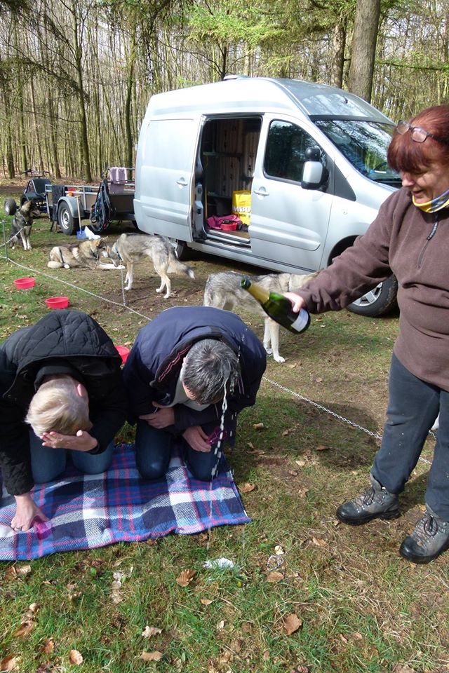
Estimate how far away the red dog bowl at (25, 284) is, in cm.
691.8
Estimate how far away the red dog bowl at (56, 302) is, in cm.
610.9
